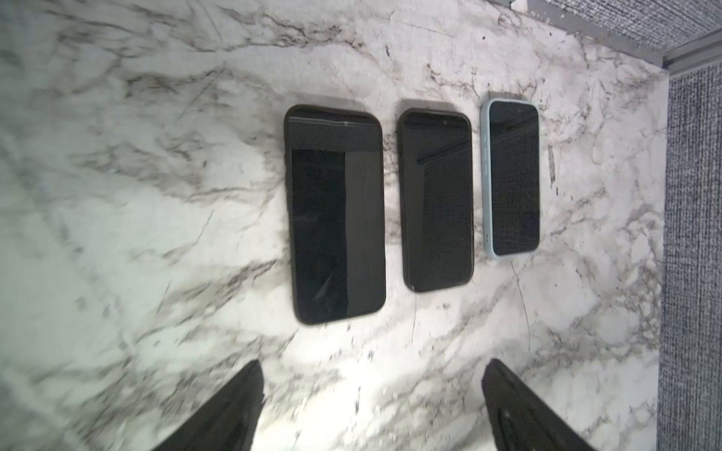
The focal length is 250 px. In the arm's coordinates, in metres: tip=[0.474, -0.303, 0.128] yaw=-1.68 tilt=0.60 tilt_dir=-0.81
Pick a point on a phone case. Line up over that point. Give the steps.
Phone case: pixel (487, 105)
Where the gripper would land: (312, 301)
Error right in the image ~ 0.167 m
Error up in the image ~ 0.161 m
Image right, in the arm's axes = (cos(yaw), sin(yaw)) = (cos(-1.68), sin(-1.68)) = (-0.109, -0.994)
Image up, in the arm's axes = (-sin(yaw), cos(yaw)) = (0.994, -0.109)
Move = error right * image right + error up * image up = 0.167 * (-0.109, -0.994) + 0.161 * (0.994, -0.109) = (0.142, -0.184) m
New position = tip + move = (0.474, -0.303) + (0.142, -0.184) = (0.616, -0.487) m
Distance to move = sqrt(0.142**2 + (-0.184)**2) = 0.232 m
Lined up already (within 0.02 m)? 0.232 >= 0.02, so no
